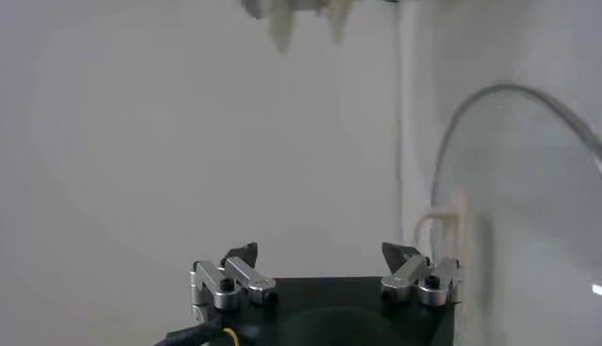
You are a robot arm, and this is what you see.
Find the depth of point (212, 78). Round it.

Point (212, 78) is at a depth of 64 cm.

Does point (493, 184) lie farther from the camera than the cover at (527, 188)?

yes

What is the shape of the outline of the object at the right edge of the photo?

Its visible outline is rounded, like part of a circle or an oval.

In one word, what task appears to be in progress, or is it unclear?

Unclear

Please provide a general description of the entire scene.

A black and silver gripper with open jaws is visible at the bottom, against a plain, pale background. On the right is a translucent, rounded object with a grey rim, partly cut off by the edge of the photo. Blurred, pale pointed shapes extend downward from the top edge.

